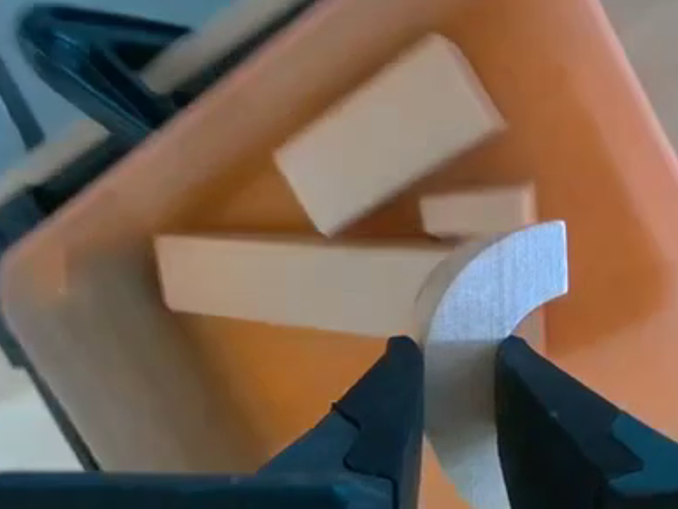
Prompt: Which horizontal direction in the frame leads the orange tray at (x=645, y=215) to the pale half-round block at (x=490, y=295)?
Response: left

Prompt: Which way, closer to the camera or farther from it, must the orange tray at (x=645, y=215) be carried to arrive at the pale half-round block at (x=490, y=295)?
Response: closer

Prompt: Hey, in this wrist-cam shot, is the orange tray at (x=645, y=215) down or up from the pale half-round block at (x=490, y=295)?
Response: up

